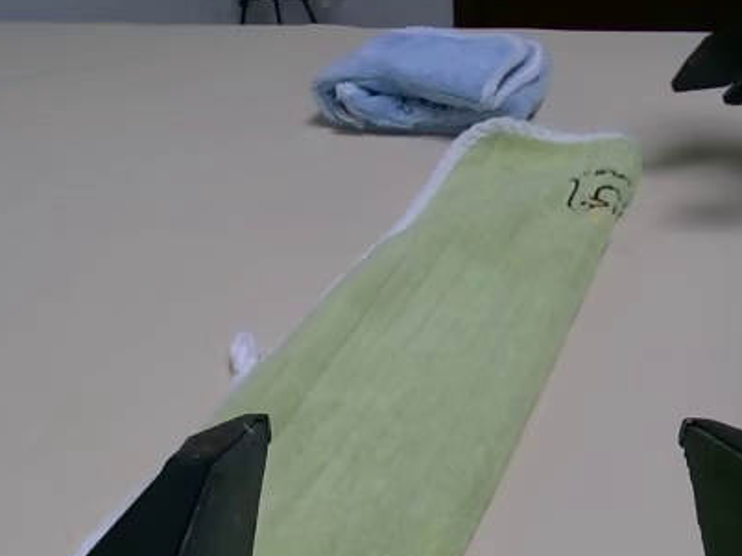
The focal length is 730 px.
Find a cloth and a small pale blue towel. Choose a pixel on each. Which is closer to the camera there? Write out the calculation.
Cloth: pixel (403, 388), depth ≈ 30.4 cm
Small pale blue towel: pixel (419, 80), depth ≈ 51.5 cm
Depths: 30.4 < 51.5
Answer: cloth
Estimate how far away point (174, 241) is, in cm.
43.4
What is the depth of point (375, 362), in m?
0.322
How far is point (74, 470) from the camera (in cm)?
28.3
